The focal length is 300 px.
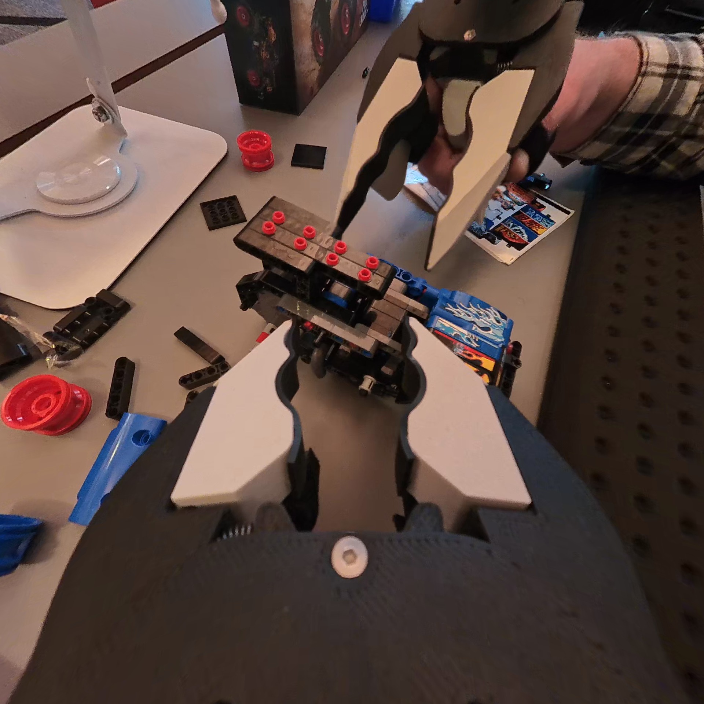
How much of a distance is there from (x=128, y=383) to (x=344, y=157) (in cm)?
28.1

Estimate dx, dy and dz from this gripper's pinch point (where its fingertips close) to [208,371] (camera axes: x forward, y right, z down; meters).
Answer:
(0.036, -0.092, 0.028)

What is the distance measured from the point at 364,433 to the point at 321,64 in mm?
409

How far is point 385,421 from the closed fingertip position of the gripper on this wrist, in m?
0.073

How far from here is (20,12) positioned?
1.846m

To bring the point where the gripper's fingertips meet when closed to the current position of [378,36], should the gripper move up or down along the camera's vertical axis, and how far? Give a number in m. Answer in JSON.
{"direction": "up", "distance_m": 0.440}

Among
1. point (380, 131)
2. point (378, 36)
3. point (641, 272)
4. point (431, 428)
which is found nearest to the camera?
point (431, 428)

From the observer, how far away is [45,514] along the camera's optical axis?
0.508 feet

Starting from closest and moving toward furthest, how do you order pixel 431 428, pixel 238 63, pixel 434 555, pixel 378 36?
pixel 434 555
pixel 431 428
pixel 238 63
pixel 378 36

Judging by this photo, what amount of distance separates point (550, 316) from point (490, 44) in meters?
0.175

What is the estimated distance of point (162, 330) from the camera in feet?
0.674

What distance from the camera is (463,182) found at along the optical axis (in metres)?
0.150

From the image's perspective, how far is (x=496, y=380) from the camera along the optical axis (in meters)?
0.144

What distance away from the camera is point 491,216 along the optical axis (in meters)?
0.276

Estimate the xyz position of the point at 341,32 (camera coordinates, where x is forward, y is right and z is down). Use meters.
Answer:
(0.358, -0.012, -0.388)

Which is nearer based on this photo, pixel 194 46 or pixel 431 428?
pixel 431 428

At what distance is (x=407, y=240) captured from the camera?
258 mm

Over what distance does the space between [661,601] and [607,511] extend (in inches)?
1.55

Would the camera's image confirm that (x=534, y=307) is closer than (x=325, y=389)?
No

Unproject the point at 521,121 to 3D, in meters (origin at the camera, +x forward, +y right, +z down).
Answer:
(0.142, 0.082, -0.111)

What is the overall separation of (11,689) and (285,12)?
470mm

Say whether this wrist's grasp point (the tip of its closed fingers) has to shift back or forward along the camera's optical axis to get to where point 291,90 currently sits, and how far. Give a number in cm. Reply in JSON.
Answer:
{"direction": "forward", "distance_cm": 15.6}

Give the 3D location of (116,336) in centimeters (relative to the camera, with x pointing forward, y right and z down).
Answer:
(20.1, -16.0, -1.1)

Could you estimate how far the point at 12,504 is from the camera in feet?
0.511

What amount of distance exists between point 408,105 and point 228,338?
18.0cm

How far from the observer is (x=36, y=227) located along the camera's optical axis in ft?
0.761

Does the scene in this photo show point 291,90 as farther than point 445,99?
Yes
